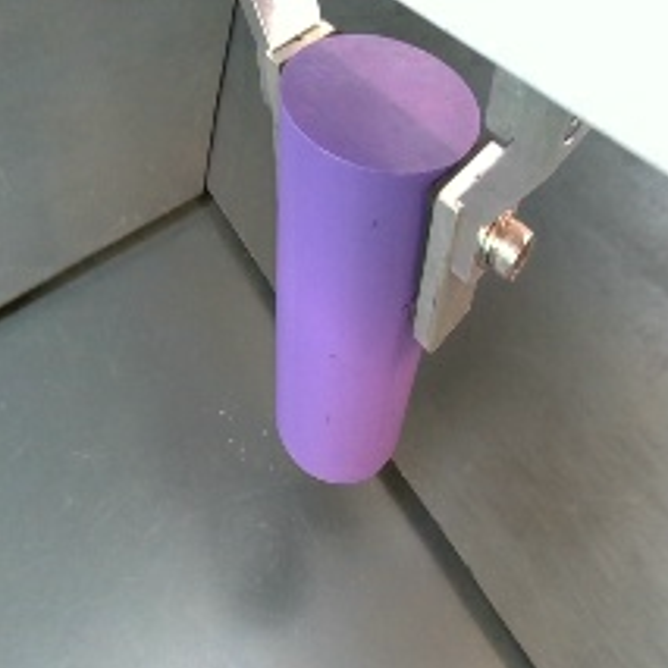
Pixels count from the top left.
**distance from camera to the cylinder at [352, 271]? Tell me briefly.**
It's 5.0 in away.

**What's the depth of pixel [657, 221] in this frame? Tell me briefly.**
That's 7.6 in.

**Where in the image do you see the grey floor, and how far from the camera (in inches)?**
[133, 537], 8.9 in

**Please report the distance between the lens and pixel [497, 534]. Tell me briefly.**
8.3 in or so.

